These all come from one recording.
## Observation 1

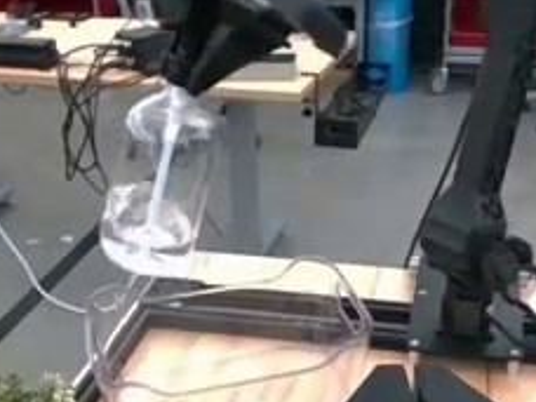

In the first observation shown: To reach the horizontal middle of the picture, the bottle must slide right.
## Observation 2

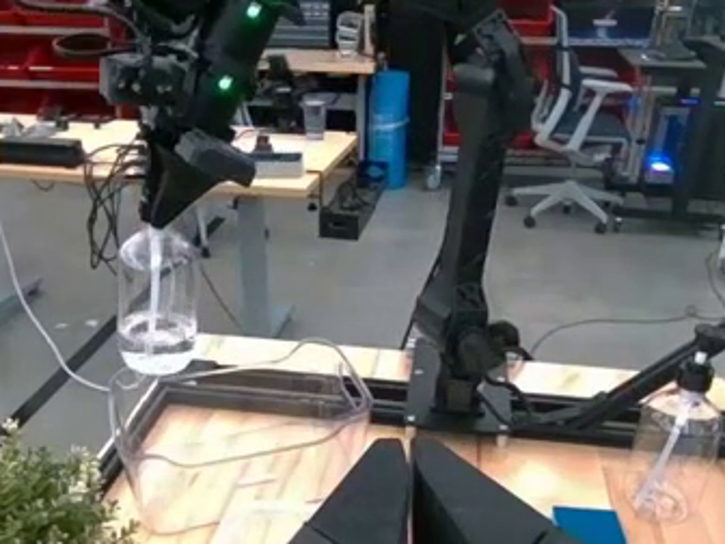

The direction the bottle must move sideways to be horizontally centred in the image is right.
